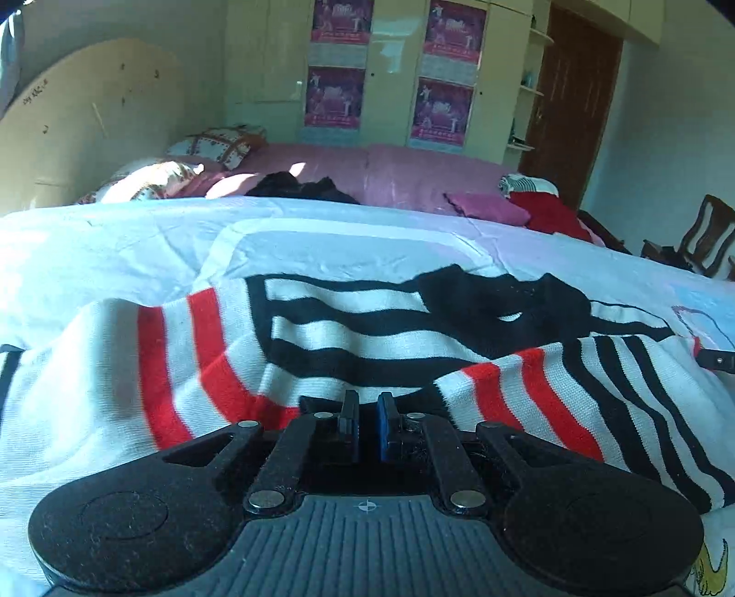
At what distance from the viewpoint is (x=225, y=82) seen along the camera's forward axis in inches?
71.98

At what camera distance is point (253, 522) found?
54mm

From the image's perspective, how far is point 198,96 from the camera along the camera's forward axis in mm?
1500

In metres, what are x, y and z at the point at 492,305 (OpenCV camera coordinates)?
(0.091, -0.011, 0.244)

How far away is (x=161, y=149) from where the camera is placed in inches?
50.49

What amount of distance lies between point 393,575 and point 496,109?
2689 millimetres

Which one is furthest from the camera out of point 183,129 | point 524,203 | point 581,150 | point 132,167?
point 581,150

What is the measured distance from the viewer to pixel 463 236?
13.39 inches

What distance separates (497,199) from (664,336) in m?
0.998

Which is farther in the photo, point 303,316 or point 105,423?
point 303,316

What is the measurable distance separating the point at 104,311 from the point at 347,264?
18.6cm

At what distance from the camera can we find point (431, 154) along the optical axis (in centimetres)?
164.9

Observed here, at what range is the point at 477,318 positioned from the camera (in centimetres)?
23.3

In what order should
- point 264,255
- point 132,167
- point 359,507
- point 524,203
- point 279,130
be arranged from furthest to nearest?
1. point 279,130
2. point 524,203
3. point 132,167
4. point 264,255
5. point 359,507

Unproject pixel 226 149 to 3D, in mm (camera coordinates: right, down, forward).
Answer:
(-647, -777, 1340)

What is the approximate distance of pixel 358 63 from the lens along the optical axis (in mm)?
1827

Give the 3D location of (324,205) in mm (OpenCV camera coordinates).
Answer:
(-49, -126, 361)

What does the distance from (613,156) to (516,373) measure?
3572mm

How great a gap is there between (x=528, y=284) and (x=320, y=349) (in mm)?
187

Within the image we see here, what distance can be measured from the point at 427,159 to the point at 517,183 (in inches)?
19.35

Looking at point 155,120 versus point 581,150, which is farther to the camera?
point 581,150

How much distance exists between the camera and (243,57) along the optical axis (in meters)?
1.722

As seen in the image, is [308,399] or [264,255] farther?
[264,255]
